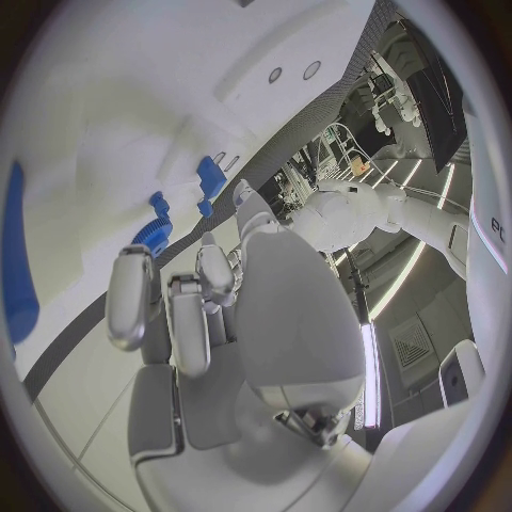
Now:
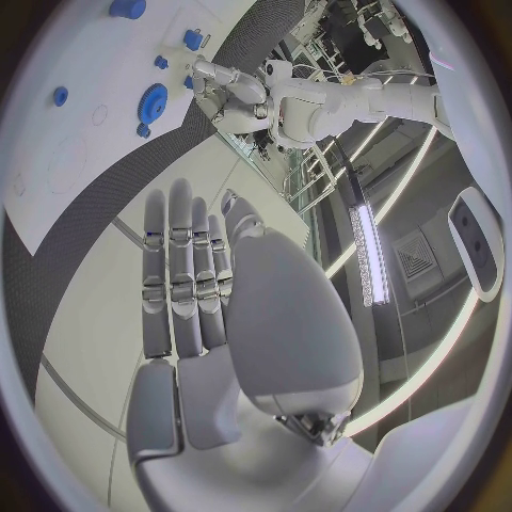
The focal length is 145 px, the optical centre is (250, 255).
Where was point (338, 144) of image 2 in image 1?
[349, 255]
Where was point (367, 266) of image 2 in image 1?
[363, 389]
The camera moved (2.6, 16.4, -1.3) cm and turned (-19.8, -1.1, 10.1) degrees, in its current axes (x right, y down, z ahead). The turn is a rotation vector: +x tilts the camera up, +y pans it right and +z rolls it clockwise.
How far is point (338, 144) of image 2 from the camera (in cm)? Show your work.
In image 1: (349, 255)
Lens distortion: too large to triangulate
Depth: about 58.1 cm
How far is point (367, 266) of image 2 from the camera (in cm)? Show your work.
In image 1: (363, 389)
Lens distortion: too large to triangulate
Depth: about 49.7 cm
